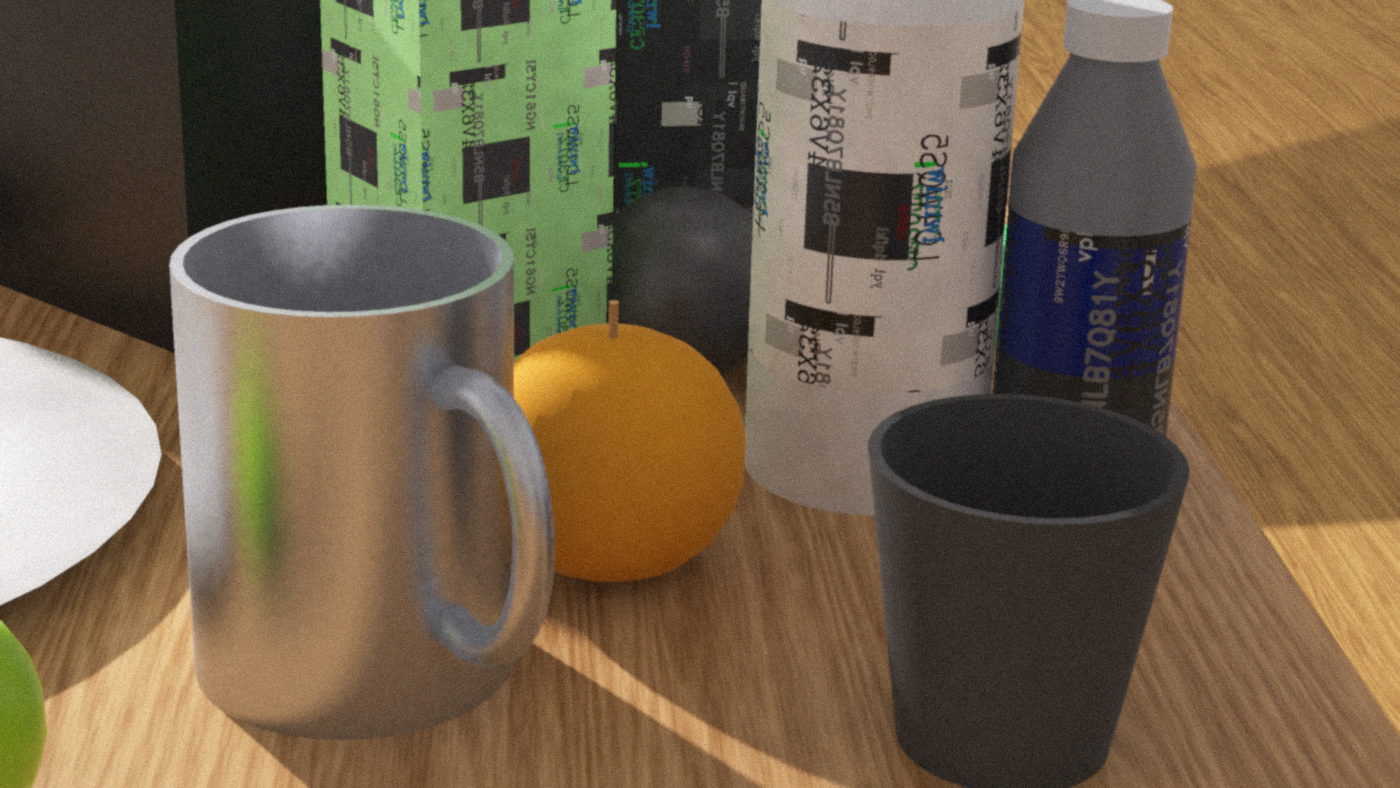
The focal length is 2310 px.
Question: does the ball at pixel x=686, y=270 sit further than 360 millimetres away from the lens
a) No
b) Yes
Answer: b

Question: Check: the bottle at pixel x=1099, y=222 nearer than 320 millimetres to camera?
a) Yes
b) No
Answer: b

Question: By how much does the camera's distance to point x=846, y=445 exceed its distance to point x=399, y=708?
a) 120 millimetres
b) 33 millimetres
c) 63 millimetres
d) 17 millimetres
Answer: a

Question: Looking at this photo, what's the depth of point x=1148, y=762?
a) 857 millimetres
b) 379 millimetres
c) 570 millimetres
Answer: c

